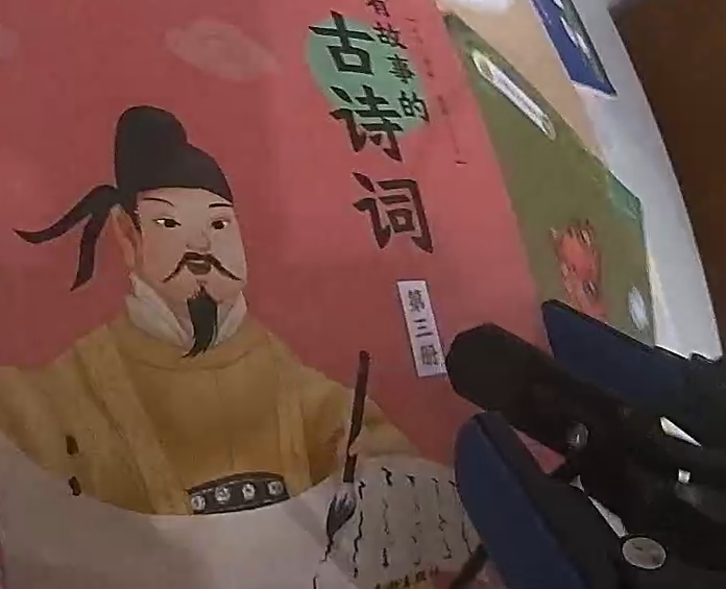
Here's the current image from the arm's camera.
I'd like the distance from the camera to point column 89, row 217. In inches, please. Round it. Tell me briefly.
In camera coordinates, point column 89, row 217 has a depth of 5in.
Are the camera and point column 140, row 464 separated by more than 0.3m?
no
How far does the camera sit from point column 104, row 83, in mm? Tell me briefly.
Seen from the camera, point column 104, row 83 lies at a depth of 134mm.
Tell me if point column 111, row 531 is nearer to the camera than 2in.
no
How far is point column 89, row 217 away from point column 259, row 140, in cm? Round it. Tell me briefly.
Point column 89, row 217 and point column 259, row 140 are 5cm apart.
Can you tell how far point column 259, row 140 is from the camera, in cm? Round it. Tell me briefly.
The estimated depth of point column 259, row 140 from the camera is 16cm.
